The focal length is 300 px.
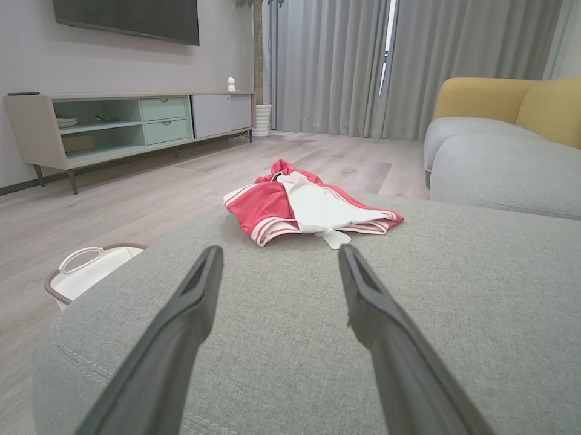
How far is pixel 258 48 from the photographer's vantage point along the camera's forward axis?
3183mm

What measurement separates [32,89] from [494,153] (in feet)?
7.327

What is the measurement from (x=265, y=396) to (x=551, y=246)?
0.359 m

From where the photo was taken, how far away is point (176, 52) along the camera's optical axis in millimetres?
2453

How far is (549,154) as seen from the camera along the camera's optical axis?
3.174 feet

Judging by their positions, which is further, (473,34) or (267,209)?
(473,34)

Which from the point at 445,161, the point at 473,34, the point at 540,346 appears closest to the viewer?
the point at 540,346

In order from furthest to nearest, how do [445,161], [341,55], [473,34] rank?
[341,55]
[473,34]
[445,161]

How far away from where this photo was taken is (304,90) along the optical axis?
12.536 ft

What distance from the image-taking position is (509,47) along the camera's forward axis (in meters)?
2.942

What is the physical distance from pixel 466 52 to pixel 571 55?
36.83 inches

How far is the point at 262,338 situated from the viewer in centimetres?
22.9

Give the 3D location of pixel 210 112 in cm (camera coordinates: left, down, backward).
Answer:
(65.3, -86.2, -243.6)

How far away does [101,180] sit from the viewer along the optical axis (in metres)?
1.801

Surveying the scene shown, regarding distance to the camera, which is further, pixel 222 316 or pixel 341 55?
pixel 341 55

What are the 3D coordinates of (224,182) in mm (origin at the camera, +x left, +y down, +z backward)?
(410, -220, -1845)

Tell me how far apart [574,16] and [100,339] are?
376.0 cm

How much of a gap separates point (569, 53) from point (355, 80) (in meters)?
1.922

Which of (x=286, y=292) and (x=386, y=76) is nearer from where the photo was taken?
(x=286, y=292)

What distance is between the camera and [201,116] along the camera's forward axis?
91.76 inches

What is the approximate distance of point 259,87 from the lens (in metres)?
3.344

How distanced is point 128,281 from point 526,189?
0.787 m

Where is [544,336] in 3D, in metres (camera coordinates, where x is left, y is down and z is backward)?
(-0.194, 0.091, -0.221)
